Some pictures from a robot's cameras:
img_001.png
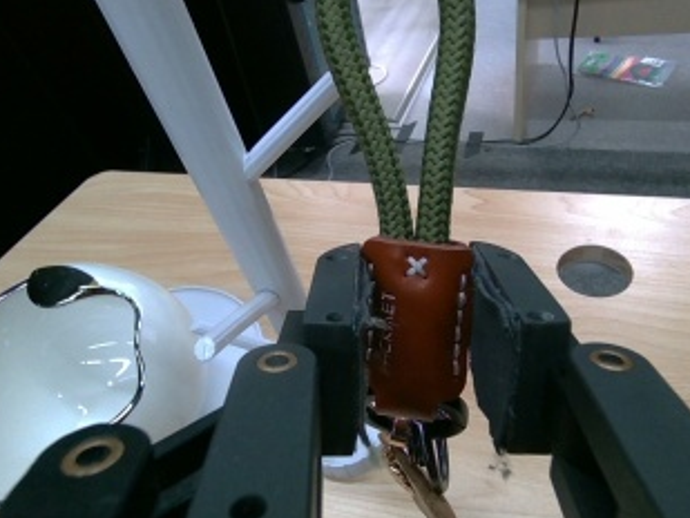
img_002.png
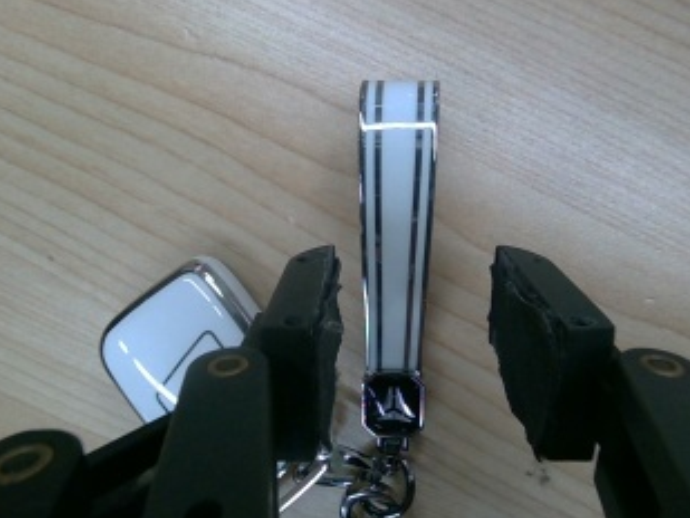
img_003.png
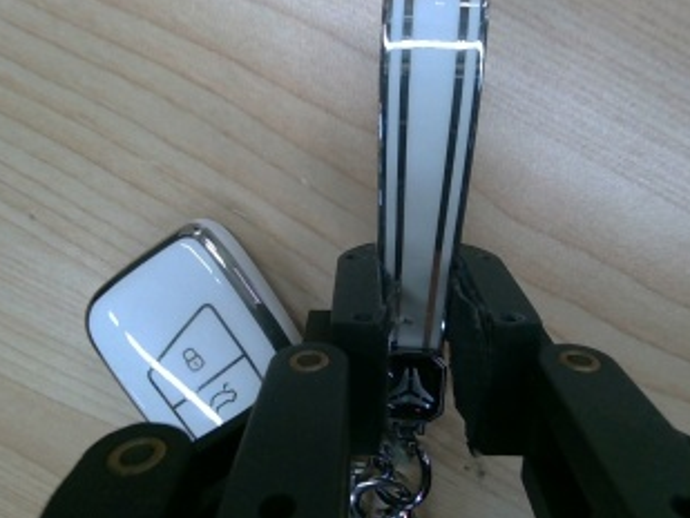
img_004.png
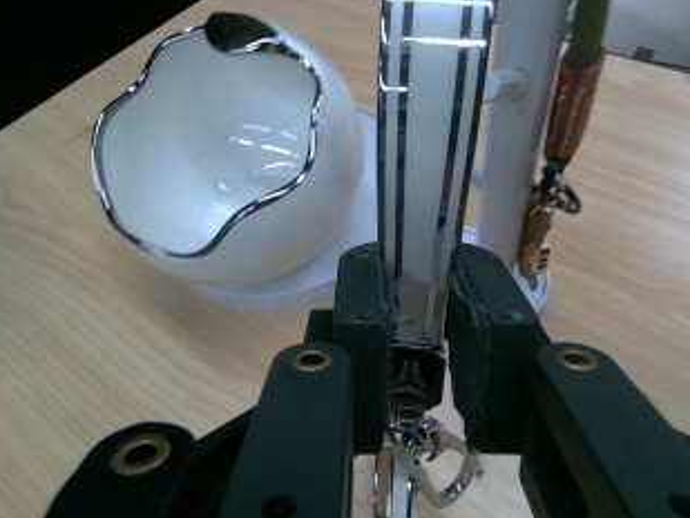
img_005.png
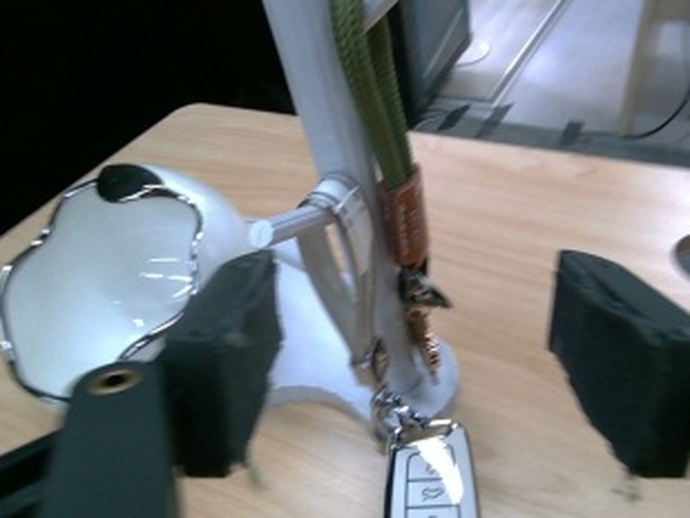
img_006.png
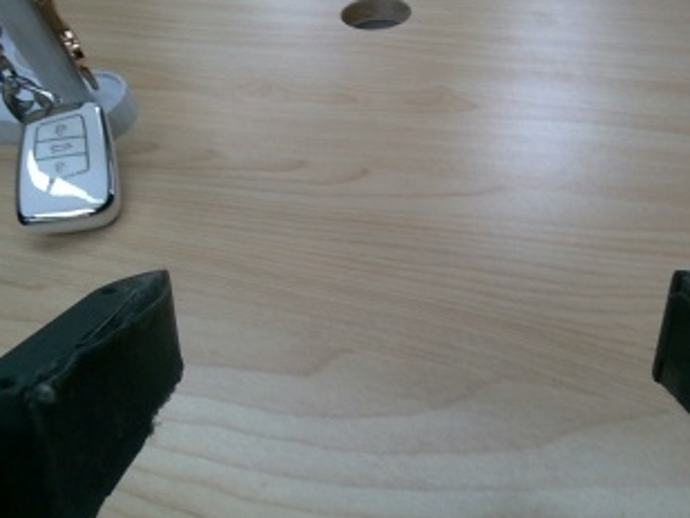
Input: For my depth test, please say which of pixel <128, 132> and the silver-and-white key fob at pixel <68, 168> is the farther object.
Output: Pixel <128, 132>.
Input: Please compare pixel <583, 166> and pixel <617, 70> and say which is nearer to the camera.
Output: Pixel <583, 166>.
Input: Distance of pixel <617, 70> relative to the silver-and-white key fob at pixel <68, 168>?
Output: About 29.3 centimeters.
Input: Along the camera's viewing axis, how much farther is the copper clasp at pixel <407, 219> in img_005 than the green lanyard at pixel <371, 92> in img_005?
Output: About 3.2 centimeters.
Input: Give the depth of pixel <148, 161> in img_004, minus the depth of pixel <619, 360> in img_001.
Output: 20.6 centimeters.
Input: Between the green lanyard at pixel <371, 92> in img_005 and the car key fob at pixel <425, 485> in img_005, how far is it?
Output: About 15.1 centimeters.
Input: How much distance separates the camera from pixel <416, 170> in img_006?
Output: About 23.4 centimeters.
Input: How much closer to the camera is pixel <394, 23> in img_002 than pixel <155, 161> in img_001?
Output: 126.5 centimeters.
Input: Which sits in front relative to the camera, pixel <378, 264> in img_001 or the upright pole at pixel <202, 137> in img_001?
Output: Pixel <378, 264> in img_001.
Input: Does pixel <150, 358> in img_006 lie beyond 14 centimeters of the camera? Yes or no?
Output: No.
